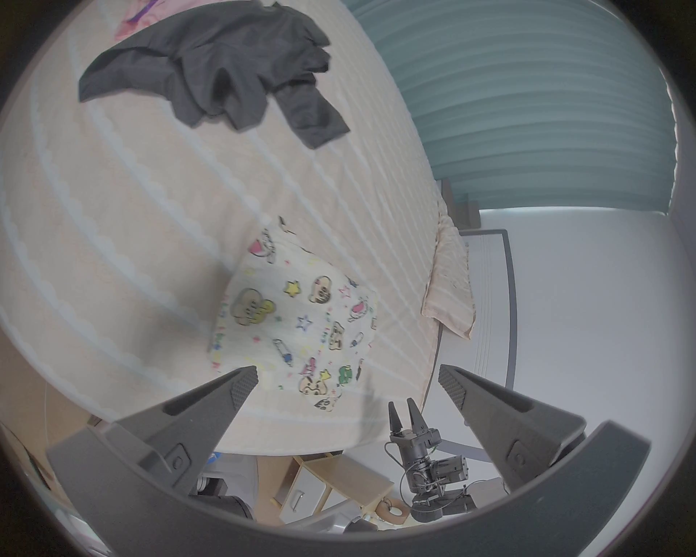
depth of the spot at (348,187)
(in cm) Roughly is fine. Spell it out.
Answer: thirty-eight centimetres
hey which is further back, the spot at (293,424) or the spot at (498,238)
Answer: the spot at (498,238)
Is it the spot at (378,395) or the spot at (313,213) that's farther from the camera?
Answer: the spot at (378,395)
